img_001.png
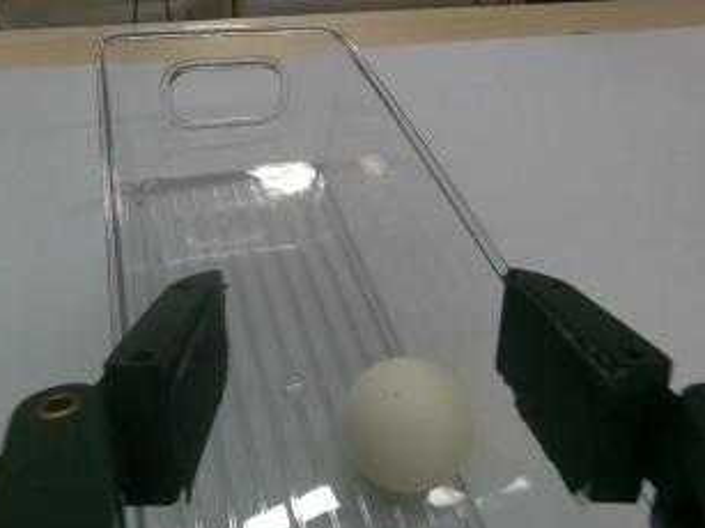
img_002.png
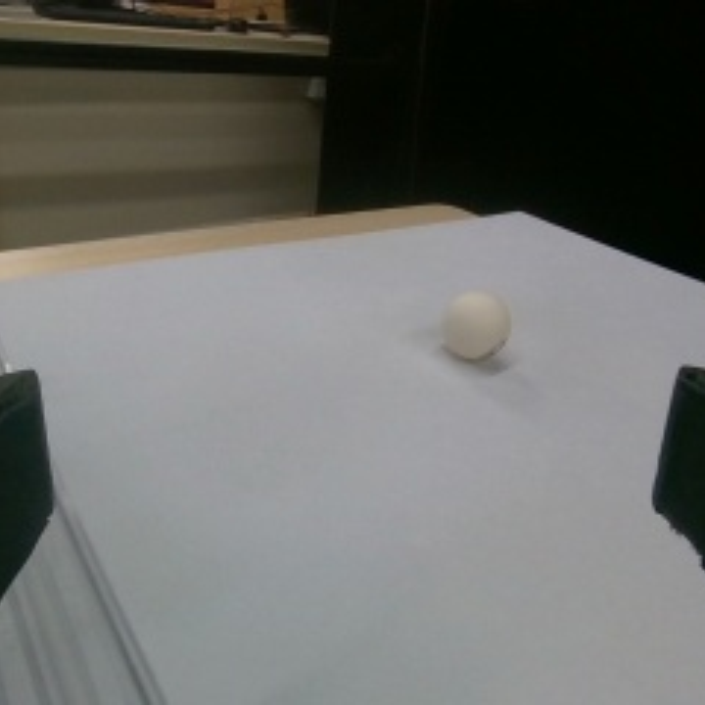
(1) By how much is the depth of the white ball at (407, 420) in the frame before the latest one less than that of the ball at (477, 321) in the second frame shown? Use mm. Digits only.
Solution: 212
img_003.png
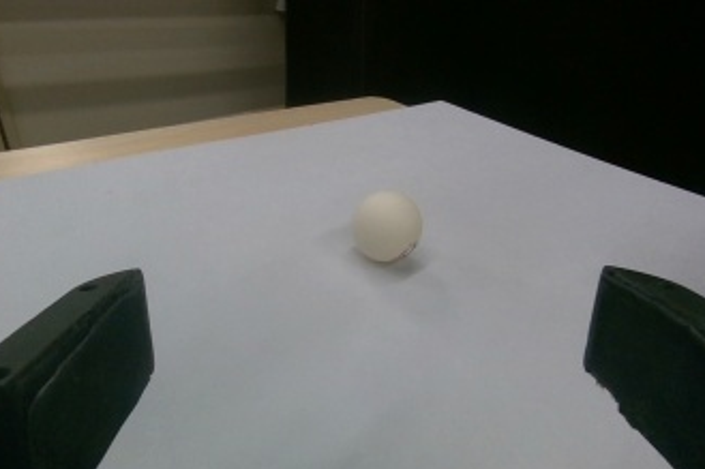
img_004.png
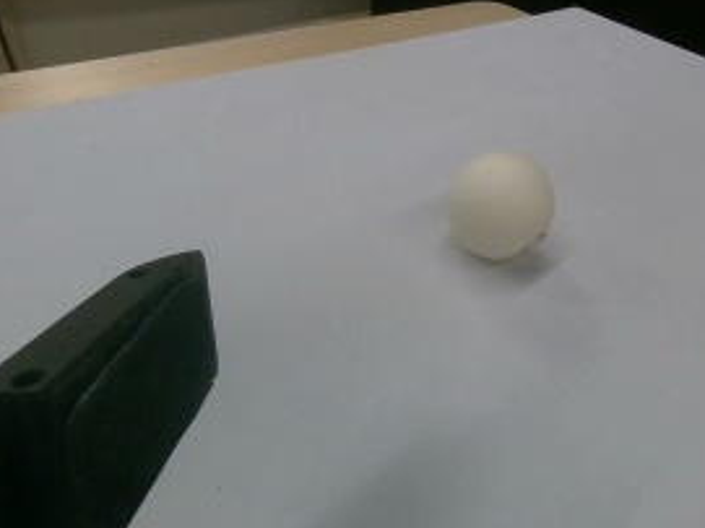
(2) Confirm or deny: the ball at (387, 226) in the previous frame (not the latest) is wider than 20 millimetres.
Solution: Yes.
